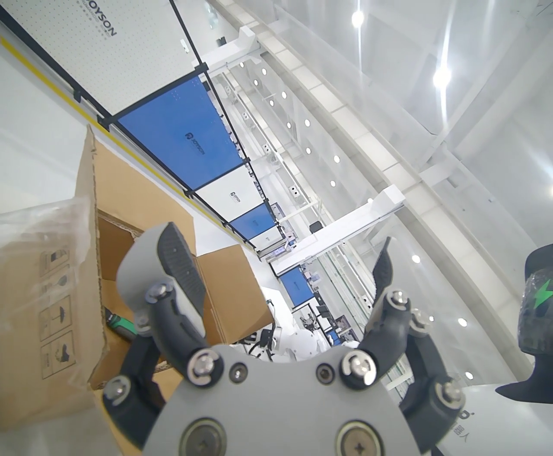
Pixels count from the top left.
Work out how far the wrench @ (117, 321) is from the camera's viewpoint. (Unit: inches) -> The camera is 14.9 inches from the wrench @ (117, 321).
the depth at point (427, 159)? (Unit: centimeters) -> Its depth is about 466.3 centimeters.
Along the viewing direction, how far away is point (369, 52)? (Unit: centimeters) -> The depth is 445.8 centimeters.
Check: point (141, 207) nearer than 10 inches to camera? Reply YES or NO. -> NO.
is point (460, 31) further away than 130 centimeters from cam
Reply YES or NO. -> YES.
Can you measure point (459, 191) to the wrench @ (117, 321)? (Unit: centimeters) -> My estimate is 605.3 centimeters.
